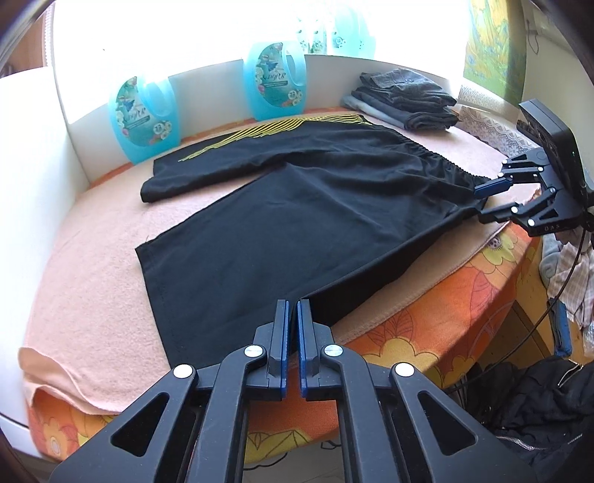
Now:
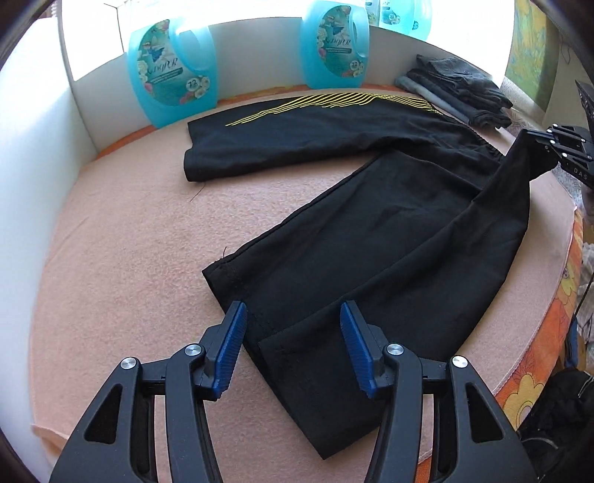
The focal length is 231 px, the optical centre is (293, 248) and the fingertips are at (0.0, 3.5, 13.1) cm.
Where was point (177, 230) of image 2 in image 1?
[131, 232]
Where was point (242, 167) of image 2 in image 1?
[175, 190]
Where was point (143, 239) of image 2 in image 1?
[112, 239]
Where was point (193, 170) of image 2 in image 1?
[145, 194]
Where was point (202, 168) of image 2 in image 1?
[150, 193]
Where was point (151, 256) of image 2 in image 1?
[114, 247]
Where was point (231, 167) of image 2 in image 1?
[168, 191]
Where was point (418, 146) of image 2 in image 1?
[311, 156]
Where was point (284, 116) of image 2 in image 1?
[220, 149]
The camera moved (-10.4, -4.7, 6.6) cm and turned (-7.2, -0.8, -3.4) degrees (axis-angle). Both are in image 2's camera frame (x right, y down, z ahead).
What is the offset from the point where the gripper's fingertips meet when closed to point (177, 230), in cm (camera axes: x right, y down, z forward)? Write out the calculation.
Same point in image 1: (131, 232)
Lens distortion: too large to triangulate
Depth ≈ 16.7 cm
Right of the camera ≈ -9.2 cm
Down from the camera ≈ -1.4 cm
From the fingertips = (right, down, depth) − fingertips = (-9.2, -1.4, 16.7) − (0.0, 3.5, 13.1) = (-9.2, -4.9, 3.6) cm
Is that point where the fingertips would close? no
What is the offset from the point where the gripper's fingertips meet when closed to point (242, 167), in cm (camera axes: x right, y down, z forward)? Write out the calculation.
Same point in image 1: (175, 190)
Lens distortion: too large to triangulate
Depth ≈ 19.9 cm
Right of the camera ≈ -4.7 cm
Down from the camera ≈ -7.4 cm
From the fingertips = (right, down, depth) − fingertips = (-4.7, -7.4, 19.9) − (0.0, 3.5, 13.1) = (-4.7, -10.9, 6.8) cm
Is that point where the fingertips would close? no
